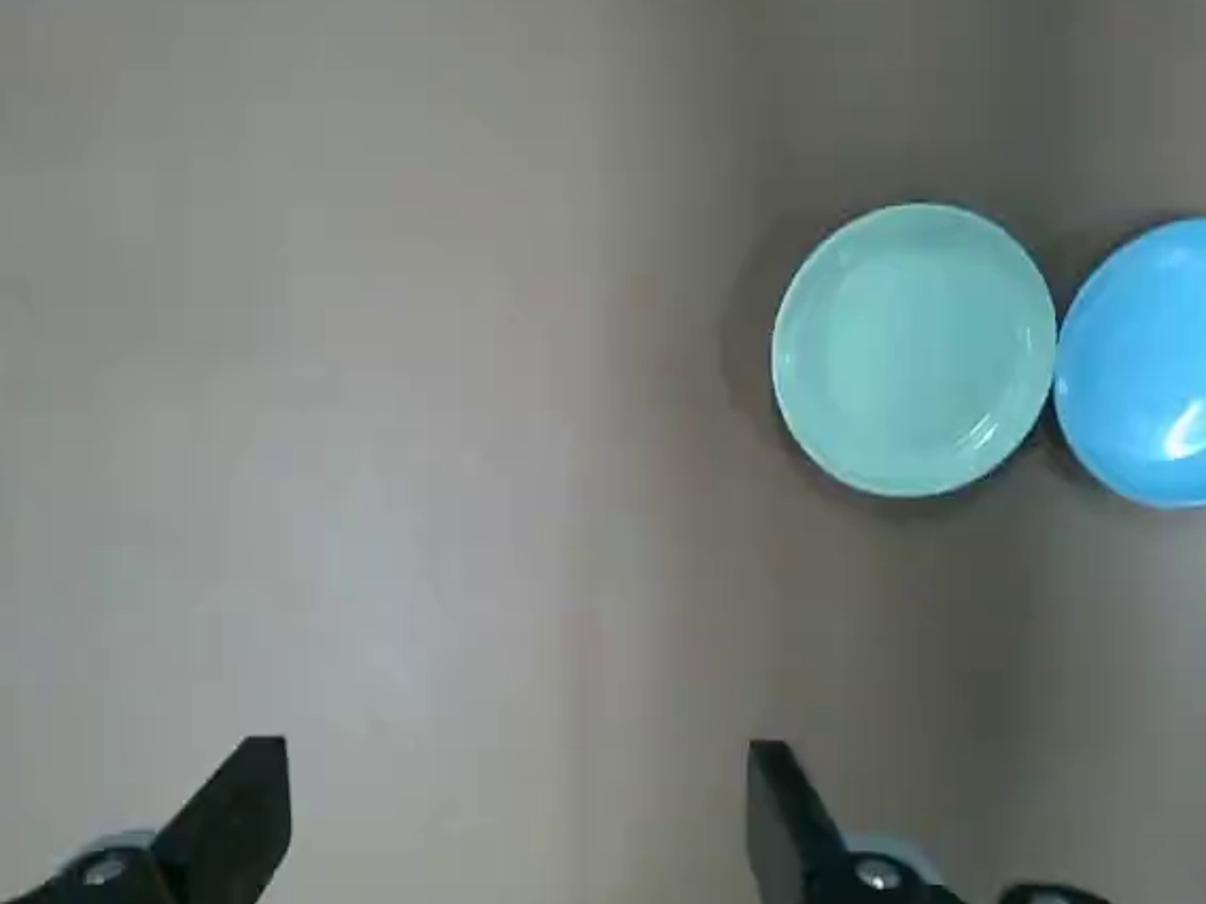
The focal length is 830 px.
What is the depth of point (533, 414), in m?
0.587
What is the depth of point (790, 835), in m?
0.111
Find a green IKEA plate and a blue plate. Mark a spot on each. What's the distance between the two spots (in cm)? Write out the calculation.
Green IKEA plate: pixel (914, 338), depth ≈ 57.5 cm
Blue plate: pixel (1149, 344), depth ≈ 56.9 cm
Difference in the image plane ≈ 16.3 cm
Depth difference = 57.5 - 56.9 = 0.6 cm
Straight-line distance = √(difference in the image plane² + depth difference²) = √(16.3² + 0.6²) = 16.3 cm
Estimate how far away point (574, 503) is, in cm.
59.5
